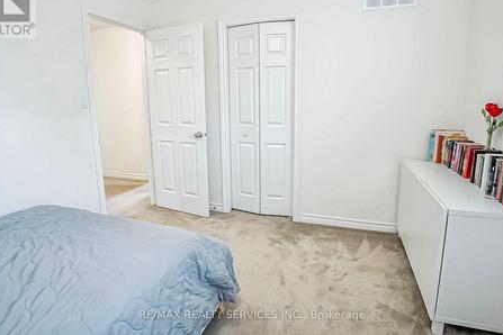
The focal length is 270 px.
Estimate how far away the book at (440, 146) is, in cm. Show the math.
Opposite edges: (434, 138), (467, 138)
Real size ≈ 26.4 cm
Size in the image = 467 − 434 = 33 px
Depth = focal length × real size ÷ size in the image = 270 × 26.4 ÷ 33 = 216.0 cm
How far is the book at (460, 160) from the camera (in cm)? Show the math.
Opposite edges: (470, 141), (457, 173)
Real size ≈ 23.7 cm
Size in the image = √((470 − 457)² + (173 − 141)²) = 35 px
Depth = focal length × real size ÷ size in the image = 270 × 23.7 ÷ 35 = 182.8 cm
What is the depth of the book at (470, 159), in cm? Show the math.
Opposite edges: (477, 144), (462, 176)
Real size ≈ 23.4 cm
Size in the image = √((477 − 462)² + (176 − 144)²) = 35 px
Depth = focal length × real size ÷ size in the image = 270 × 23.4 ÷ 35 = 180.5 cm
